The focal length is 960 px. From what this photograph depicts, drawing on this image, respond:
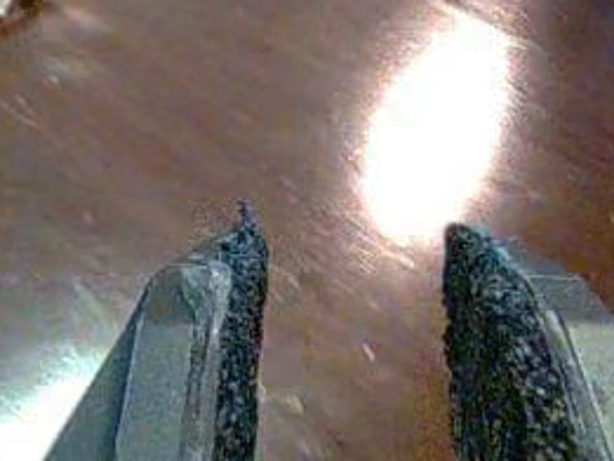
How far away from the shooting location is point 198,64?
25.4cm

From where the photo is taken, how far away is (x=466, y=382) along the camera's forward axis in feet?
0.317

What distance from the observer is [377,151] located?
0.246 m

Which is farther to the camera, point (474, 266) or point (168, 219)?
point (168, 219)

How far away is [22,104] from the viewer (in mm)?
223

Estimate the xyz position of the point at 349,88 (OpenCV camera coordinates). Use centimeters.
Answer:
(1.2, -4.0, 26.4)

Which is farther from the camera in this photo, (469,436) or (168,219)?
(168,219)

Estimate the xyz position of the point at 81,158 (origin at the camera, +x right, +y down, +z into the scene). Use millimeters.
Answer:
(-51, -17, 215)

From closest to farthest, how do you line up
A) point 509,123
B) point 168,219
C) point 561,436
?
point 561,436 < point 168,219 < point 509,123

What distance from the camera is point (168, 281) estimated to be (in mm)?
92

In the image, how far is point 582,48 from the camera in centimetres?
32.4

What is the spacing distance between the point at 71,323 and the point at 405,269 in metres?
0.076

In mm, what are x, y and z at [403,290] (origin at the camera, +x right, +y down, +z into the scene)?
(21, 13, 209)

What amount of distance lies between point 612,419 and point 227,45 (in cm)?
20.4

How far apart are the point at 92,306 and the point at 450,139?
117 millimetres

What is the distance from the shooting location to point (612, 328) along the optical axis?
8.5 centimetres

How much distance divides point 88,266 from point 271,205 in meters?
0.048

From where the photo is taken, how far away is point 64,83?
0.764 ft

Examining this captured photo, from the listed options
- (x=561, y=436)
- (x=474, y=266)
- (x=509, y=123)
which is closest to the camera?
(x=561, y=436)

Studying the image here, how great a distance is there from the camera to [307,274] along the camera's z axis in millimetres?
205

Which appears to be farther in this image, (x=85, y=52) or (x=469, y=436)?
(x=85, y=52)

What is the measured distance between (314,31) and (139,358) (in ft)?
0.697

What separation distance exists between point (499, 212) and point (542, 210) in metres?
0.013
